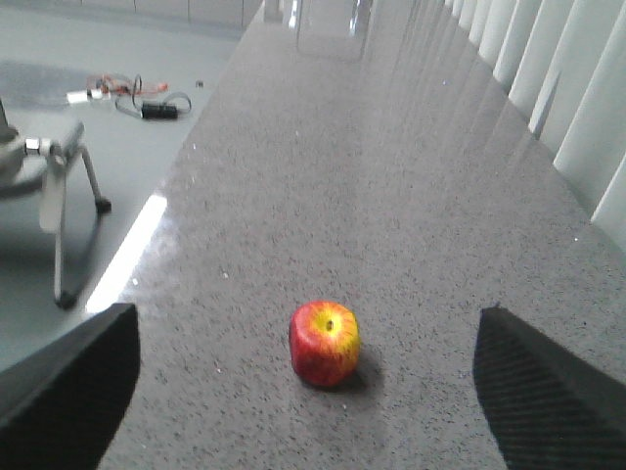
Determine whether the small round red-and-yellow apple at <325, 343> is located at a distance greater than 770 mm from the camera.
No.

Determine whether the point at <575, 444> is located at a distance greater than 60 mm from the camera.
Yes.

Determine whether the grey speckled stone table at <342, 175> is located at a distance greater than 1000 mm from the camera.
No.

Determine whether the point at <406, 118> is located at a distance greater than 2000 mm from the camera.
No.

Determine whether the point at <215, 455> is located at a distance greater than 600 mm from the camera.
No.

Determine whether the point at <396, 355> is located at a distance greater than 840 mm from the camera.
No.

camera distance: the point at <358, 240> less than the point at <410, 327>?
No.

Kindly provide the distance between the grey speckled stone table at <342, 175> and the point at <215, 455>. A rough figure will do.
486 mm.

